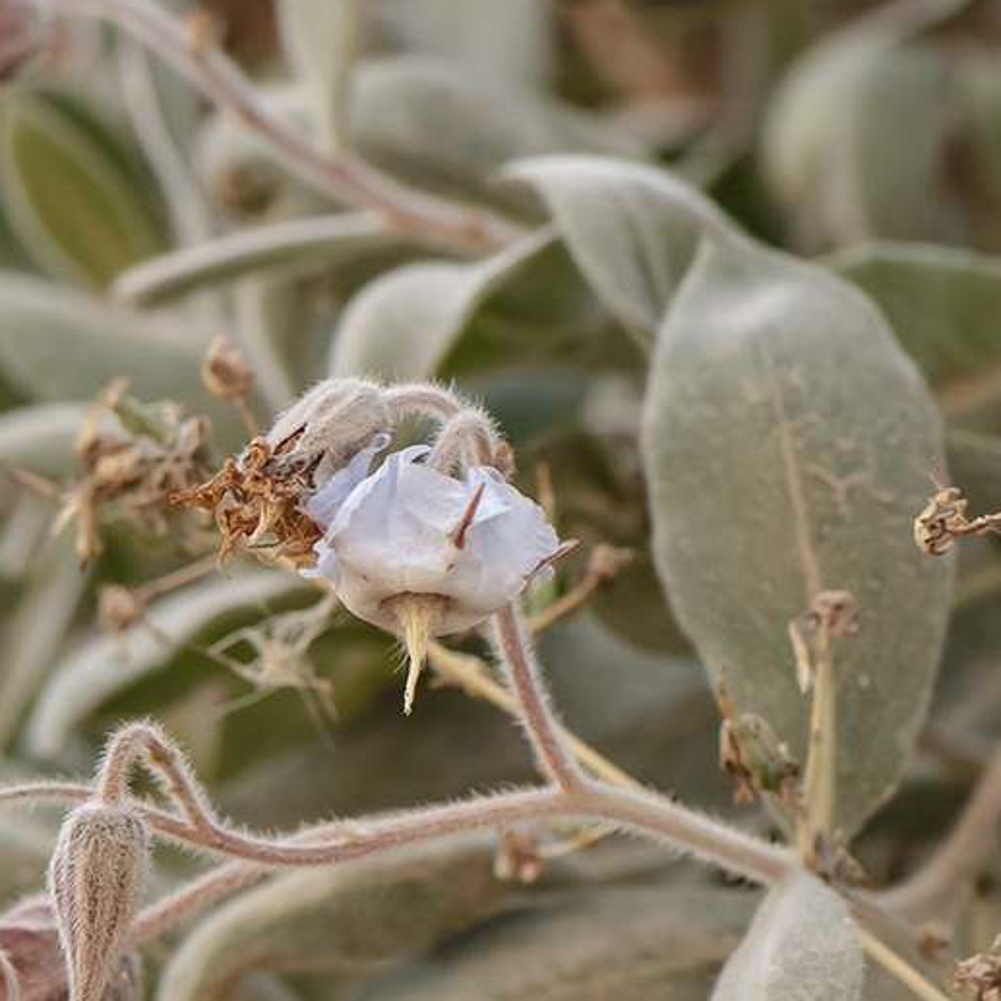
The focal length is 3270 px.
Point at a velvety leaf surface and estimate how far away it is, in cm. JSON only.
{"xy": [794, 498], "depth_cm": 26.5}
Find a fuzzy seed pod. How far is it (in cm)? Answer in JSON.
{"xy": [95, 903], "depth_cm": 22.1}
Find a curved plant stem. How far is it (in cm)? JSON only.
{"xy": [270, 124], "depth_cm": 29.7}
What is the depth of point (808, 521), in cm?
26.5
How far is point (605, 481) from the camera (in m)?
0.30
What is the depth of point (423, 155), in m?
0.33
